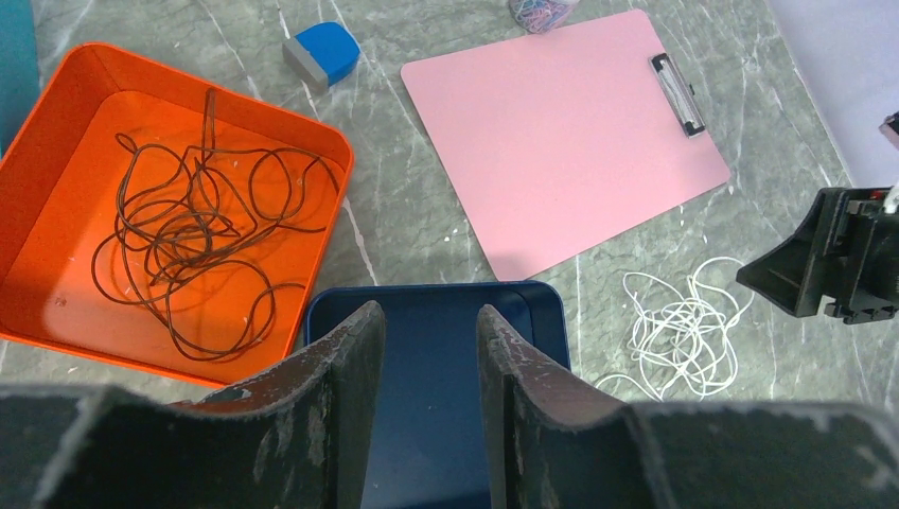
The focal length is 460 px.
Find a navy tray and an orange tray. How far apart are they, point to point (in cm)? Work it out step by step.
Navy tray: pixel (425, 456), depth: about 34.4 cm
Orange tray: pixel (113, 92), depth: about 32.9 cm
Gap across the image: about 35.2 cm
Depth gap = 34.4 - 32.9 = 1.5 cm
Total distance = sqrt(gap across the image^2 + depth gap^2) = sqrt(35.2^2 + 1.5^2) = 35.2 cm
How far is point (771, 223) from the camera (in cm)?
50.5
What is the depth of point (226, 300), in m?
0.325
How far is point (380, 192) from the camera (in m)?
0.378
